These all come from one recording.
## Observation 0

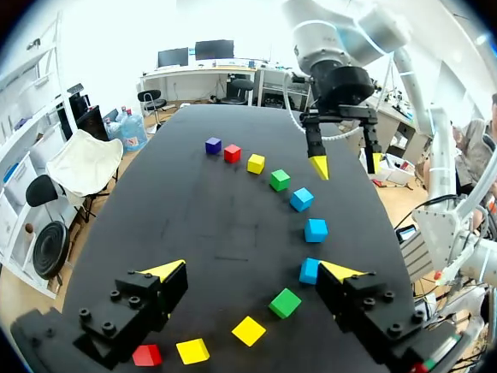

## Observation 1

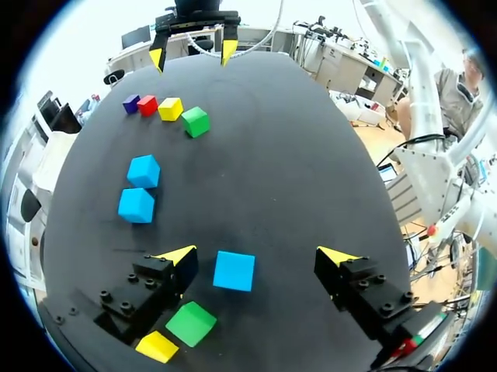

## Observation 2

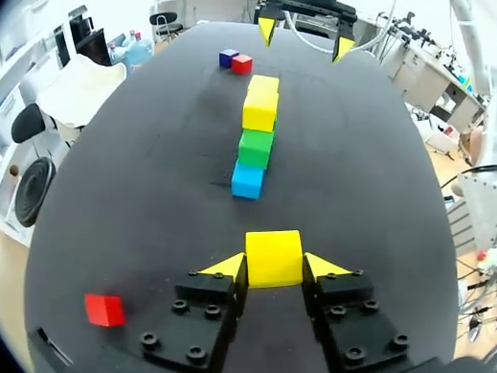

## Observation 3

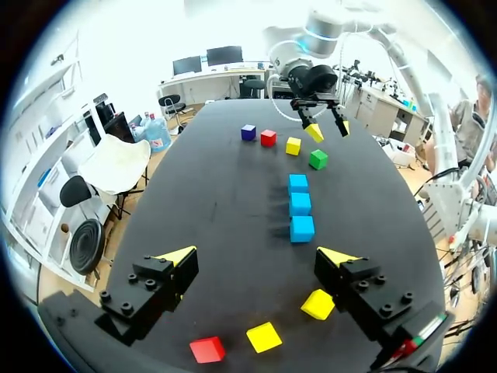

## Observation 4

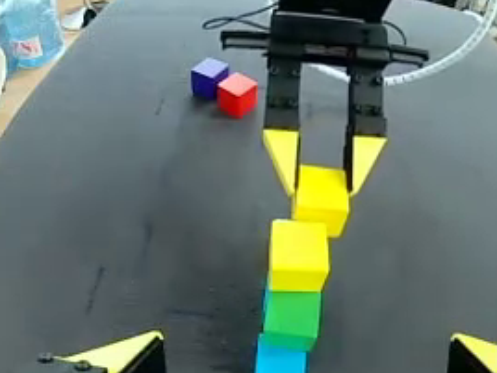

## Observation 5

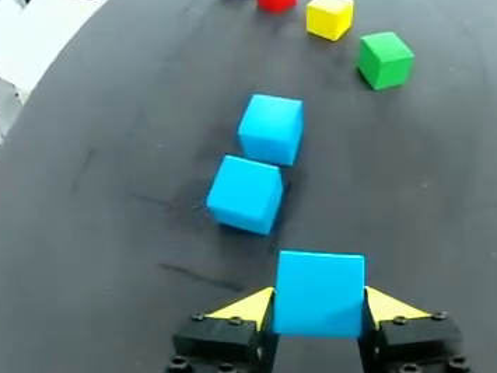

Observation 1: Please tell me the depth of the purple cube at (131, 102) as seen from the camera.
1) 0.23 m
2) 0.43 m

1)

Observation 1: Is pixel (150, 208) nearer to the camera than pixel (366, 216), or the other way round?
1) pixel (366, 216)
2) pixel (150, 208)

2)

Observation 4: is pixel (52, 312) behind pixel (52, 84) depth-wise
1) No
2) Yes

1)

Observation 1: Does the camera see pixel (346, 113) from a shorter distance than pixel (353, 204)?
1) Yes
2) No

2)

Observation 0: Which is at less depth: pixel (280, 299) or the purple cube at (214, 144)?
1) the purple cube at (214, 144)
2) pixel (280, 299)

2)

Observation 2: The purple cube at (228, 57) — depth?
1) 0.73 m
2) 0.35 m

2)

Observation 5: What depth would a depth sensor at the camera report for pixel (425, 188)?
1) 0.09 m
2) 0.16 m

2)

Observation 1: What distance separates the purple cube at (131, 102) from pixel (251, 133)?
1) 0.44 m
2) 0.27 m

2)

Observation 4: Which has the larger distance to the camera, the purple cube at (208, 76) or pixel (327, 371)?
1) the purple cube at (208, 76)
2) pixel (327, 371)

1)

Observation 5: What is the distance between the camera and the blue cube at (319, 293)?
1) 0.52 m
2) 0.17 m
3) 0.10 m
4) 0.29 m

3)

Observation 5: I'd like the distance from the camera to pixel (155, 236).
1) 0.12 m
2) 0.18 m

2)

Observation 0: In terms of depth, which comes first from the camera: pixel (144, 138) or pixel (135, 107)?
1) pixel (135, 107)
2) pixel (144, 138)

2)

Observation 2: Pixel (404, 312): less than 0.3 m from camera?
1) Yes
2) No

1)

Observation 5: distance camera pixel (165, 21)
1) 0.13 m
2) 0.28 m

2)

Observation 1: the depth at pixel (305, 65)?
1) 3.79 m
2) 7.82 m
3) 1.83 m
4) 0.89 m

3)

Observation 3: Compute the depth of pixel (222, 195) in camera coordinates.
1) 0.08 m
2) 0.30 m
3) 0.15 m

2)

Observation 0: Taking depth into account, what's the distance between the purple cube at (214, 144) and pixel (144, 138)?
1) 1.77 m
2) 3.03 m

1)

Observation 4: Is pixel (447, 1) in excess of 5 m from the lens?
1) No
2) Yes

1)

